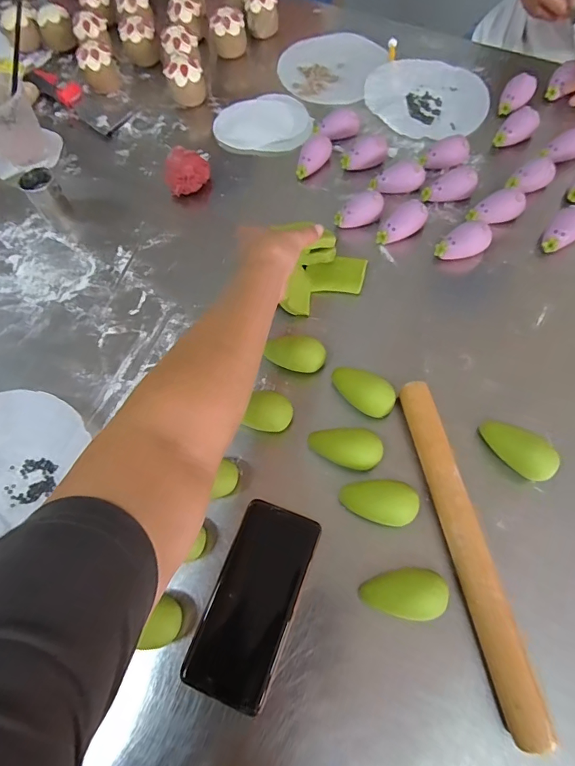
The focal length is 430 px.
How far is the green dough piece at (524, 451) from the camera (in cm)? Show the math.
Endpoints: (483, 421), (553, 477)
True size ≈ 8.5 cm
Apparent size = √((553 − 483)² + (477 − 421)²) = 90 px
Depth = focal length × true size / apparent size = 430 × 8.5 / 90 = 40.6 cm
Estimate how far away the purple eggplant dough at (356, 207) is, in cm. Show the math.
Endpoints: (334, 221), (384, 200)
True size ≈ 7.1 cm
Apparent size = √((384 − 334)² + (221 − 200)²) = 54 px
Depth = focal length × true size / apparent size = 430 × 7.1 / 54 = 56.5 cm
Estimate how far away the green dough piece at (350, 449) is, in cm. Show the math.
Endpoints: (308, 446), (383, 446)
True size ≈ 7.4 cm
Apparent size = 383 − 308 = 75 px
Depth = focal length × true size / apparent size = 430 × 7.4 / 75 = 42.4 cm
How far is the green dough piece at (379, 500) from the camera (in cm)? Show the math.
Endpoints: (340, 491), (419, 510)
True size ≈ 7.7 cm
Apparent size = √((419 − 340)² + (510 − 491)²) = 81 px
Depth = focal length × true size / apparent size = 430 × 7.7 / 81 = 40.9 cm
